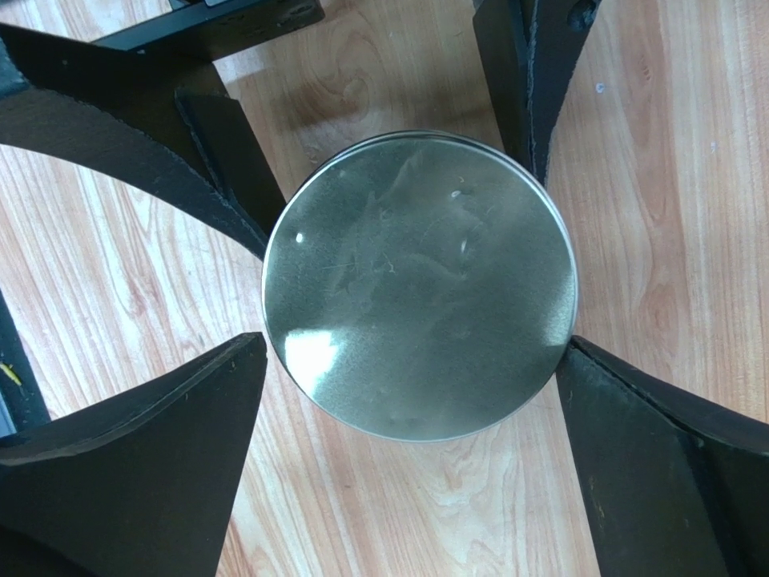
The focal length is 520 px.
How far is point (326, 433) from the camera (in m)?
0.218
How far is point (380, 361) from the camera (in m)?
0.135
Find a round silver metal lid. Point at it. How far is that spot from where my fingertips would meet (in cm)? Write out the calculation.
Where the fingertips would meet: pixel (406, 346), depth ≈ 14.9 cm
Round silver metal lid: pixel (420, 283), depth ≈ 13.0 cm
Forward = object depth - fingertip depth = 13.0 - 14.9 = -1.9 cm
Right of the fingertips ≈ 0.4 cm
Down from the fingertips ≈ -1.8 cm
Total distance = sqrt(forward^2 + right^2 + down^2) = sqrt((-1.9)^2 + 0.4^2 + (-1.8)^2) = 2.6 cm
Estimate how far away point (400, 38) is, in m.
0.181
